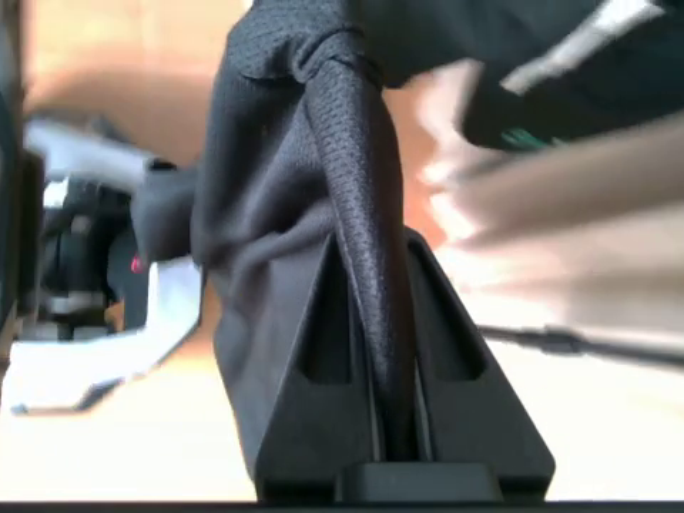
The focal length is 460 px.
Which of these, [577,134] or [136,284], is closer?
[577,134]

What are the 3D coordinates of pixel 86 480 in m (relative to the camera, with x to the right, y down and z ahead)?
(-0.578, 0.507, 1.019)

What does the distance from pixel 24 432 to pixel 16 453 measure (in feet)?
0.160

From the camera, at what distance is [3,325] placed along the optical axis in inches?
13.23

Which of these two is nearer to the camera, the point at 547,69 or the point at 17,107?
the point at 17,107

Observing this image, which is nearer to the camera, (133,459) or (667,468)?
(667,468)

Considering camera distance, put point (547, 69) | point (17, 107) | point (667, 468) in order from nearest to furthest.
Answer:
point (17, 107)
point (547, 69)
point (667, 468)

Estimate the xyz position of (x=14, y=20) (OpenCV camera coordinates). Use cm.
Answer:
(-24.9, -17.9, 34.3)

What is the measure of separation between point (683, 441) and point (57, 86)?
140.3 cm

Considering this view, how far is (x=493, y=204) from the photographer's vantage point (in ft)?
3.358

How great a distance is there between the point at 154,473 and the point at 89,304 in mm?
446

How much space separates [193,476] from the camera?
1074 millimetres

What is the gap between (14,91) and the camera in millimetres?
346

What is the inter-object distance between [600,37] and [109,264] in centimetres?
86.5

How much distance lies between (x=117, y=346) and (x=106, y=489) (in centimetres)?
39.2

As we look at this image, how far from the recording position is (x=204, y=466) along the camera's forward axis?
1.081 metres

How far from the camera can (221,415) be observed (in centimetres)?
110.2

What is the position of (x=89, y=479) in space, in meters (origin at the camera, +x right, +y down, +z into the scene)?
(-0.572, 0.504, 1.020)

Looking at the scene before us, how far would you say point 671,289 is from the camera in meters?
0.666

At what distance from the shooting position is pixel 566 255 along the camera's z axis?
86.5 cm

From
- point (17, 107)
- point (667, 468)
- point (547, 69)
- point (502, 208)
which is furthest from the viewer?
point (502, 208)

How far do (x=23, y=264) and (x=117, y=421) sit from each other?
796 millimetres

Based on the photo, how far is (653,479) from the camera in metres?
0.766
